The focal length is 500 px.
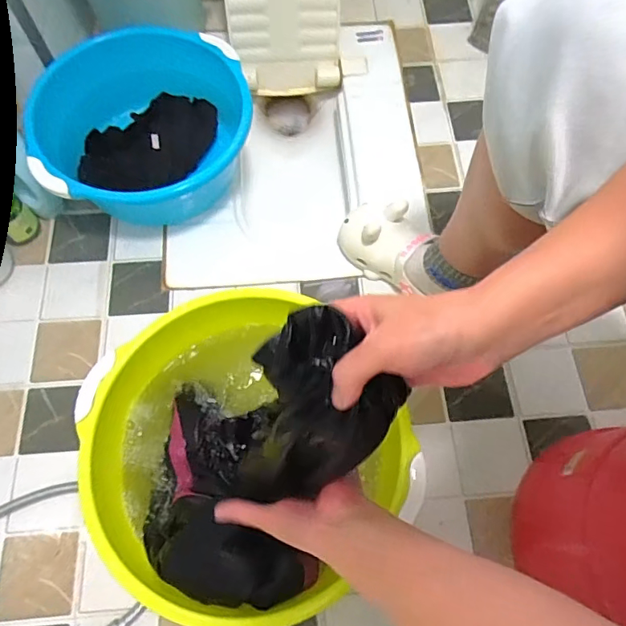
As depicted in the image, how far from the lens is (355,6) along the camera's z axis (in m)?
1.05

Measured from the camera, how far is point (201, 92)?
89.0 centimetres

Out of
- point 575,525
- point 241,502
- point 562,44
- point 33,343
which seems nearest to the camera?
point 562,44

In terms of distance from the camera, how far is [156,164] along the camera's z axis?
830 millimetres

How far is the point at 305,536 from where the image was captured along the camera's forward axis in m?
0.40

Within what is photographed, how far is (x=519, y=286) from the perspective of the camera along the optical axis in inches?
11.48

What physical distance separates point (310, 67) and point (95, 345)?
69.0 centimetres

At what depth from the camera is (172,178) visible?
2.751 ft

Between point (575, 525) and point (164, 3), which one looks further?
point (164, 3)

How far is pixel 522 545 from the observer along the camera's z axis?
0.60m

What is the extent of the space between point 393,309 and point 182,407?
1.291ft

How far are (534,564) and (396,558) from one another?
12.77 inches

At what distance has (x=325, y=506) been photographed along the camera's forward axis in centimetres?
39.4

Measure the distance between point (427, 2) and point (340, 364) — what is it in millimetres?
1060

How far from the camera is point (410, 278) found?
0.74m

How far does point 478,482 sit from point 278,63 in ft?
2.82

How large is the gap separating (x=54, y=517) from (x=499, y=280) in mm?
644

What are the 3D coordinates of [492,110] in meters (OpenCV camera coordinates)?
(0.155, -0.175, 0.431)

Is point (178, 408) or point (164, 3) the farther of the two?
point (164, 3)

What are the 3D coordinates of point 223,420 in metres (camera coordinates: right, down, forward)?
(-0.110, 0.133, 0.613)

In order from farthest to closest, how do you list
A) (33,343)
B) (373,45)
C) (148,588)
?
(373,45) → (33,343) → (148,588)

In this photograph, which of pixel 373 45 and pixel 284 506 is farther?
pixel 373 45

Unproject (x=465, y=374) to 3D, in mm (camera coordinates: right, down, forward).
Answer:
(98, 39, 320)
